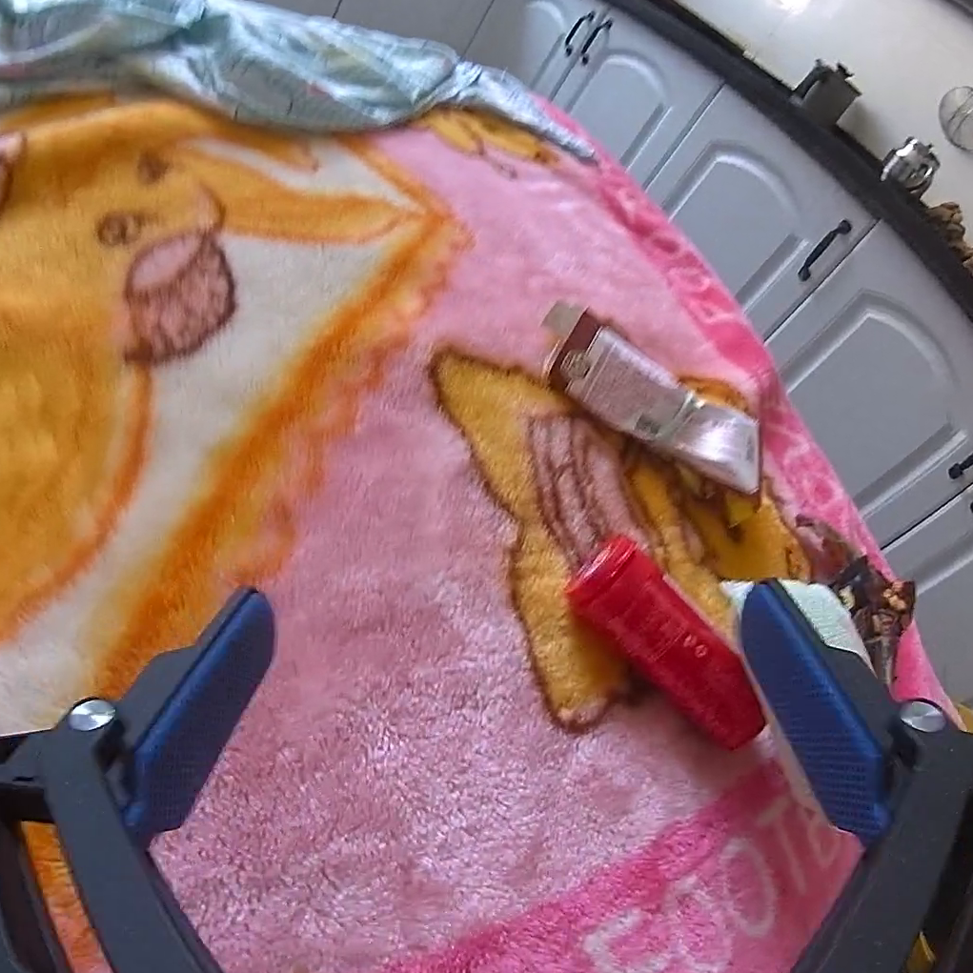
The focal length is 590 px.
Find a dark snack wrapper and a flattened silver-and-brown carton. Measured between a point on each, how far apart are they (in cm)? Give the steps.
Dark snack wrapper: pixel (873, 594), depth ≈ 25.6 cm
Flattened silver-and-brown carton: pixel (644, 394), depth ≈ 26.9 cm
Difference in the image plane ≈ 16.5 cm
Depth difference = 26.9 − 25.6 = 1.3 cm
Total distance = √(difference in the image plane² + depth difference²) = √(16.5² + 1.3²) = 16.6 cm
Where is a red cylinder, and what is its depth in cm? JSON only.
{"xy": [658, 641], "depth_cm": 18.8}
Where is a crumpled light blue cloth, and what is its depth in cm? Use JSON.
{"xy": [120, 41], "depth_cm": 25.0}
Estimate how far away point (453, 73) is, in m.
0.492
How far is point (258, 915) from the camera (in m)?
0.099
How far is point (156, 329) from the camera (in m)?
0.188
